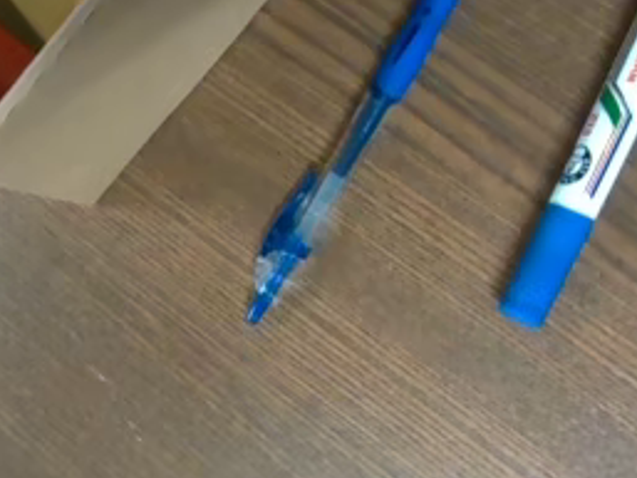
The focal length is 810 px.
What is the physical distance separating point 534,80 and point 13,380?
21.2cm

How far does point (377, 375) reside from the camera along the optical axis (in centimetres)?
28.0

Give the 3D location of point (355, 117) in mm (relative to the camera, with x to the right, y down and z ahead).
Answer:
(12, -42, 283)

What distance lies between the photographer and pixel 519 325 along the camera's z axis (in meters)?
0.277

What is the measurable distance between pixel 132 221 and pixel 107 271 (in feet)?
0.067

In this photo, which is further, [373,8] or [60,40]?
[373,8]

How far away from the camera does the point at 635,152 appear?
0.910 feet

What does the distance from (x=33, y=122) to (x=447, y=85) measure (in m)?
0.144

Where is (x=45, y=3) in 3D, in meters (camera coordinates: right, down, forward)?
(-0.097, -0.084, 0.277)

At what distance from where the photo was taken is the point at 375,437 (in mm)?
279

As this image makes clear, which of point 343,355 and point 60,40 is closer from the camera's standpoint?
point 60,40

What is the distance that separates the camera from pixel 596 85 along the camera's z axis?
279 millimetres

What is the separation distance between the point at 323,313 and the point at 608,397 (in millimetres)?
95

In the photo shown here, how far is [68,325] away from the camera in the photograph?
28.7cm

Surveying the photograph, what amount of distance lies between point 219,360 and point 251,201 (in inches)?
2.25

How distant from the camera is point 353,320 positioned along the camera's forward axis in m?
0.281

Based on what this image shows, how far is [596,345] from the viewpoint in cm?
27.6

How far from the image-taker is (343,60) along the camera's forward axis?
0.284 meters

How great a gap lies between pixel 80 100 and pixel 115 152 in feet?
0.176

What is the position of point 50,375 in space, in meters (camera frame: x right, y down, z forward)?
(-0.099, 0.051, 0.287)
